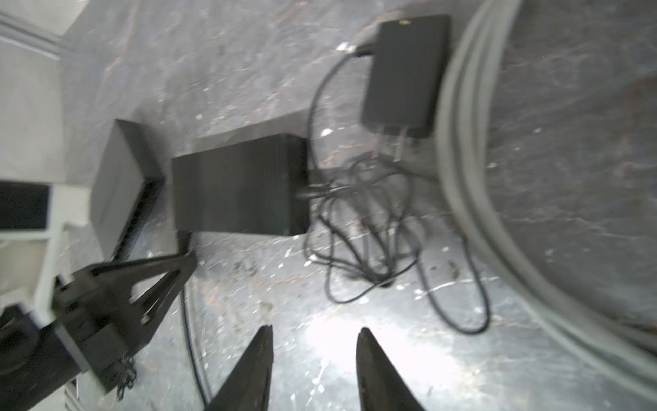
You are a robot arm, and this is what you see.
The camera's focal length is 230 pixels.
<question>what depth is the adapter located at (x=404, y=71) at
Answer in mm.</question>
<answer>116</answer>
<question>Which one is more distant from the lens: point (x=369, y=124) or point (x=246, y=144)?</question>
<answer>point (x=246, y=144)</answer>
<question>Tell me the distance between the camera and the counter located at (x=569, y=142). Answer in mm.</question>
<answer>105</answer>
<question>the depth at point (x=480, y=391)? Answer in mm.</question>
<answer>125</answer>
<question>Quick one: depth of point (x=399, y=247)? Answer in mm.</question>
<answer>144</answer>
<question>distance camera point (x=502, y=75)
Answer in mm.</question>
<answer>116</answer>
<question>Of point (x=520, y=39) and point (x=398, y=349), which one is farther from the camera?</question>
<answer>point (x=398, y=349)</answer>
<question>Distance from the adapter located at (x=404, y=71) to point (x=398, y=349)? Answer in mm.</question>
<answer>152</answer>
